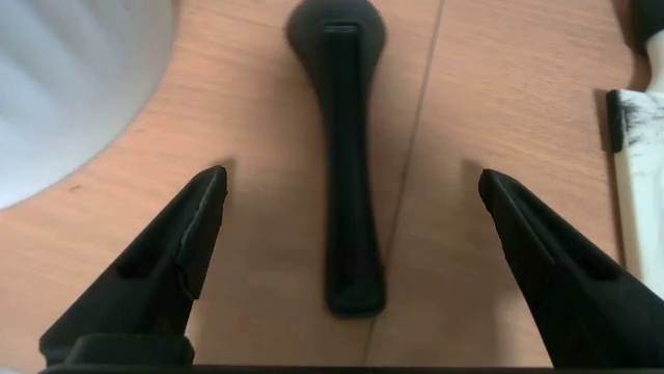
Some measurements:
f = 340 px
### Can you tell how far the surface at (78, 56) is from the camera? No need to be exact.
It's roughly 0.13 meters from the lens.

### How much greater is the camera distance to the surface at (112, 56) than to the surface at (38, 44)? No need to be exact.
Estimated 0.02 meters.

### Give me the depth of the surface at (51, 91). No need to be exact.
The surface at (51, 91) sits about 0.12 meters away.

### depth from camera for the surface at (110, 49)
No need to be exact.
Close to 0.13 meters.

### Roughly how far is the surface at (110, 49) from the surface at (51, 91) in the actual scene? No need to be exact.
Around 0.03 meters.

